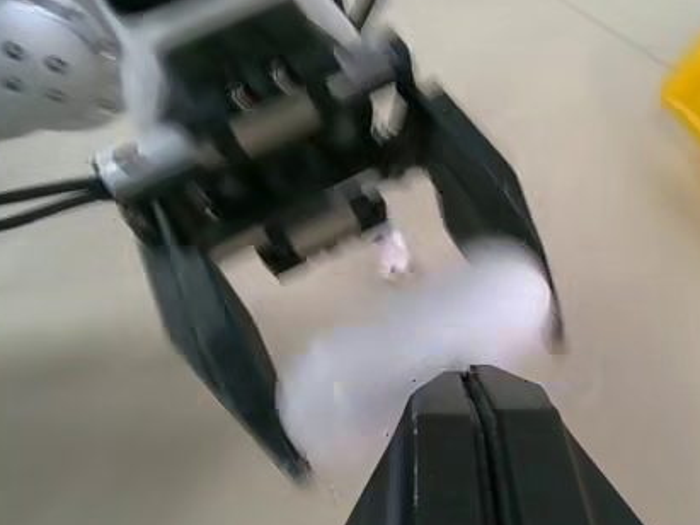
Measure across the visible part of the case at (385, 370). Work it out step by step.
Real size ≈ 5.8 cm
Edges: (289, 431), (541, 272)
Size in the image = √((541 - 289)² + (431 - 272)²) = 298 px
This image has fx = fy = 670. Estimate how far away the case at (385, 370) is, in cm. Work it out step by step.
Distance from the camera = focal length × real size / size in the image = 670 × 5.8 / 298 = 13.0 cm
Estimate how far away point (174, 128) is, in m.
0.146
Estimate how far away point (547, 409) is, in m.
0.078
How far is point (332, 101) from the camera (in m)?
0.152
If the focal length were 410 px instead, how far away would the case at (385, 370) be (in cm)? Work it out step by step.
Distance from the camera = focal length × real size / size in the image = 410 × 5.8 / 298 = 8.0 cm
